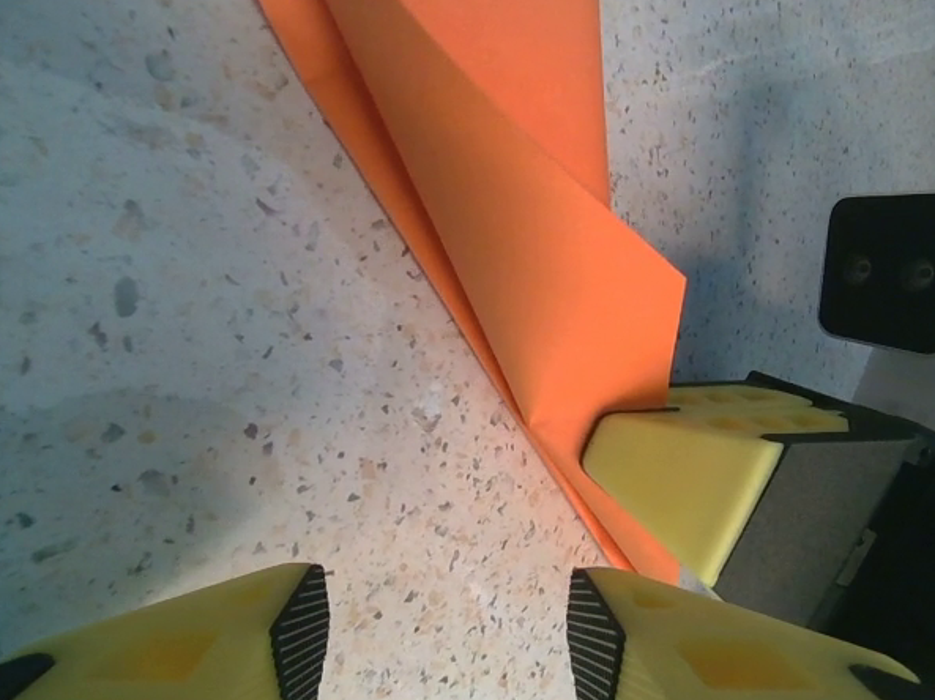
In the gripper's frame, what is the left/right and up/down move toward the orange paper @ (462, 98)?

0.002 m to the right and 0.066 m up, roughly.

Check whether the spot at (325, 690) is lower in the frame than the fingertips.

Yes.

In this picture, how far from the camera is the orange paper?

Approximately 0.107 m.

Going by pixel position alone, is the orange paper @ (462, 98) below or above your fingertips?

The orange paper @ (462, 98) appears above the fingertips in the frame.

